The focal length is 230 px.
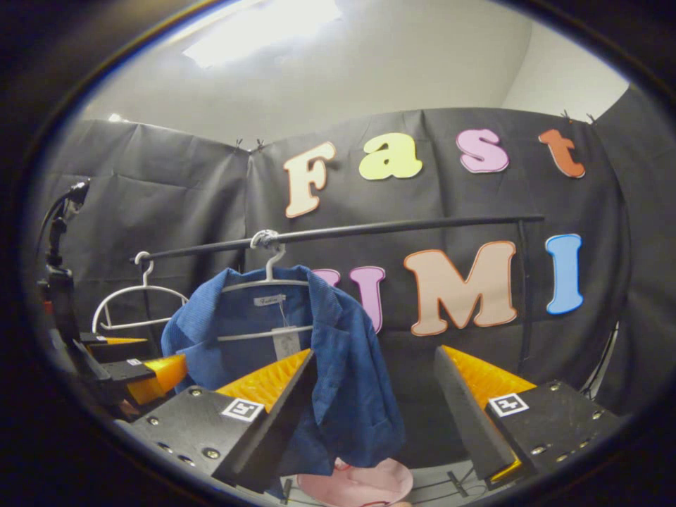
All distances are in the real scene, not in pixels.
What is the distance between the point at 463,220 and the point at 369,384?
41.7 cm

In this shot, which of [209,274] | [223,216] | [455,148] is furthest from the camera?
[223,216]

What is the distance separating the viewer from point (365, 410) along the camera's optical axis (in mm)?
379

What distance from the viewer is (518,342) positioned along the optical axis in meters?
0.497

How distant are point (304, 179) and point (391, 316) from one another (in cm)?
69.9

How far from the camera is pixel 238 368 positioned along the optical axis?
29.6 cm

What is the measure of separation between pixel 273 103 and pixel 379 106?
639 mm

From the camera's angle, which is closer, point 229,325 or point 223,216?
point 229,325

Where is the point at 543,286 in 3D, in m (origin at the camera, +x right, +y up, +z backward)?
(0.636, -0.118, -0.474)

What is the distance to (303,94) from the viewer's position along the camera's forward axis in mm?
996

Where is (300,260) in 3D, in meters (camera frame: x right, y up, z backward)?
(-0.147, -0.029, -0.863)

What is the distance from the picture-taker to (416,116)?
2.506ft

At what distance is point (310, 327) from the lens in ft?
1.318

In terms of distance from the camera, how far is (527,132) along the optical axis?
0.543 meters

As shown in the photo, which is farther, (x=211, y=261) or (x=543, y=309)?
(x=211, y=261)

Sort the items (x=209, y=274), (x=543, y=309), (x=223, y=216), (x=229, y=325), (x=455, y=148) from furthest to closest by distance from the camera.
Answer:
(x=223, y=216) → (x=209, y=274) → (x=455, y=148) → (x=543, y=309) → (x=229, y=325)

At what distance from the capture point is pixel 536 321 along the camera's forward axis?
46.8 cm

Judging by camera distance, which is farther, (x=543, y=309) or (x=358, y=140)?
(x=358, y=140)

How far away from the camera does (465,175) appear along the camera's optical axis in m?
0.651

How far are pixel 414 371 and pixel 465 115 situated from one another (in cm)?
118.2

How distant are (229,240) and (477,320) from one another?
0.993 meters

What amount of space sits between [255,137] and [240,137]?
9.6 centimetres

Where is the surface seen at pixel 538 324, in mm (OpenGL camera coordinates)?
(623, -258, -464)
